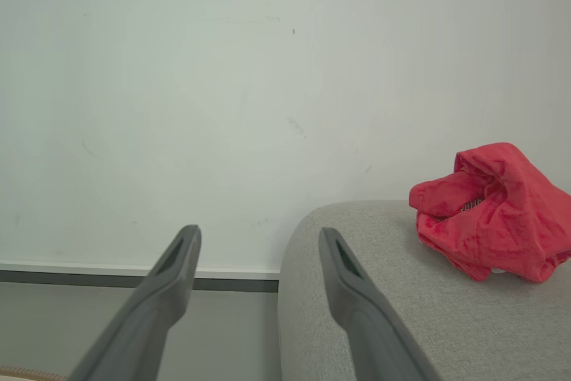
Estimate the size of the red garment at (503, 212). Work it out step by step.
Physical size ≈ 12.5 cm
Opposite edges: (457, 267), (539, 171)
Size in pixels = √((539 - 457)² + (267 - 171)²) = 126 px
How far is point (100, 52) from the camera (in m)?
0.537
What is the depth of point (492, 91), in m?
0.556
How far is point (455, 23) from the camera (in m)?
0.506
